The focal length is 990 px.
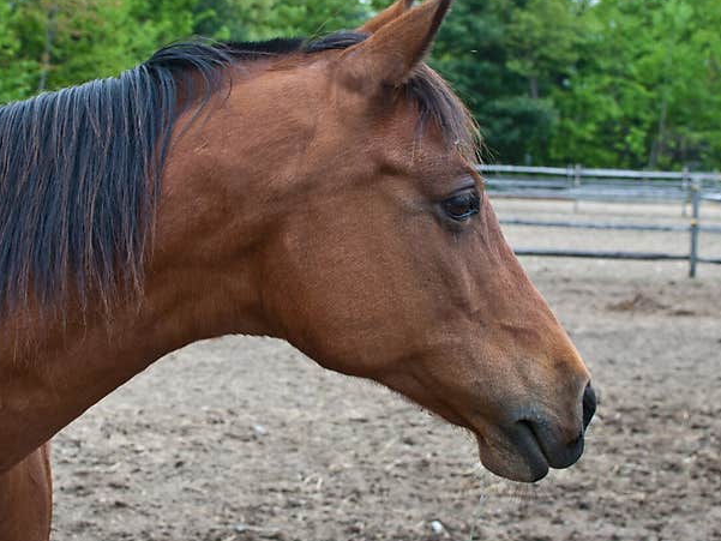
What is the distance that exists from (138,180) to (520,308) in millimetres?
748

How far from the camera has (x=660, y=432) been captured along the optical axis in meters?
6.12

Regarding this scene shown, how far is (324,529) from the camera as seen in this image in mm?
4557

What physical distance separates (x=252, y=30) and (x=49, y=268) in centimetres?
2740

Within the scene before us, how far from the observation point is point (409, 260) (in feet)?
5.93

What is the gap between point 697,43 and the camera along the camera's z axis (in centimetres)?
3836

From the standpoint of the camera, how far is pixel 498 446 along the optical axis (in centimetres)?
189

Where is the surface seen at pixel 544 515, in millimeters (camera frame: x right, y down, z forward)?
(880, 1176, 4785)

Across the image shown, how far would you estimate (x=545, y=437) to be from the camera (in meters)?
1.87

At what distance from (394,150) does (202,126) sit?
0.36 metres

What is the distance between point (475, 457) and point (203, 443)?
159 centimetres

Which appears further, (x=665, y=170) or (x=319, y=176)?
(x=665, y=170)

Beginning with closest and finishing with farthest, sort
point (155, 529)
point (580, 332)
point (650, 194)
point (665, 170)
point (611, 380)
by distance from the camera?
point (155, 529) < point (611, 380) < point (580, 332) < point (650, 194) < point (665, 170)

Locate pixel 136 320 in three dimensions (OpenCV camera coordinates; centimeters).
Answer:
(-41, 9, 179)

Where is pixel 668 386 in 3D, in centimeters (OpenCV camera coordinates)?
(221, 84, 723)

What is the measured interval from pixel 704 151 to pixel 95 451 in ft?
122

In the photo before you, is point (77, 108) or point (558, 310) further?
point (558, 310)

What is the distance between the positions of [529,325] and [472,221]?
0.22 metres

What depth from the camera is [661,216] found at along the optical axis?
22.8 metres

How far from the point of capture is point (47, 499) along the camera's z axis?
230cm

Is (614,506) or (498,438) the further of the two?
(614,506)

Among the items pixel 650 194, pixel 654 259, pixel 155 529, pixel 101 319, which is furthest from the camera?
pixel 650 194

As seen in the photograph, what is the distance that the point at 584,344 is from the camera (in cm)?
871
